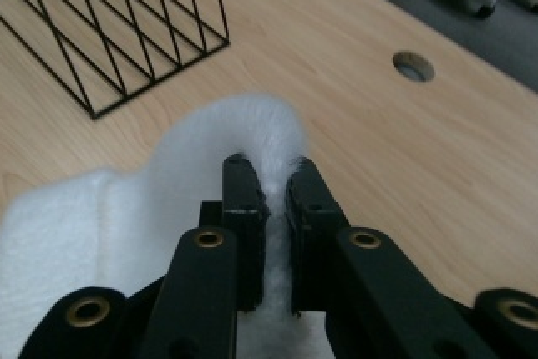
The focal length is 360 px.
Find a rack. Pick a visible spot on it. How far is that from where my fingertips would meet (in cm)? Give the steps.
Where the fingertips would meet: pixel (263, 179), depth ≈ 11.2 cm
Rack: pixel (74, 12), depth ≈ 36.5 cm
Forward = object depth − fingertip depth = 36.5 − 11.2 = 25.3 cm
Right of the fingertips ≈ -17.1 cm
Down from the fingertips ≈ -15.4 cm
Straight-line distance = √(forward² + right² + down²) = √(25.3² + (-17.1)² + (-15.4)²) = 34.2 cm
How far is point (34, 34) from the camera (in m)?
0.342
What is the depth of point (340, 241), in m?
0.070
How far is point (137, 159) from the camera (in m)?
0.285
